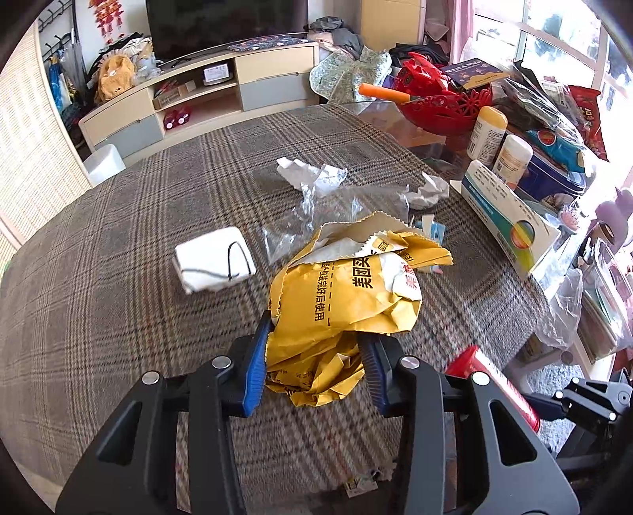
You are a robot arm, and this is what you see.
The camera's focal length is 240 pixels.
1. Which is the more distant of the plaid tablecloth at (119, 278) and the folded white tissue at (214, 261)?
The plaid tablecloth.
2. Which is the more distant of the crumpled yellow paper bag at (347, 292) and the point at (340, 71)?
The point at (340, 71).
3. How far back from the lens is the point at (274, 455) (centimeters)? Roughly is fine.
12 centimeters.
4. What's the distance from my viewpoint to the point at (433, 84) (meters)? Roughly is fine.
0.33 meters.
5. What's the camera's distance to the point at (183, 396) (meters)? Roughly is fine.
0.06 meters.
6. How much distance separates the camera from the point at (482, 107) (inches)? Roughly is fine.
11 inches.
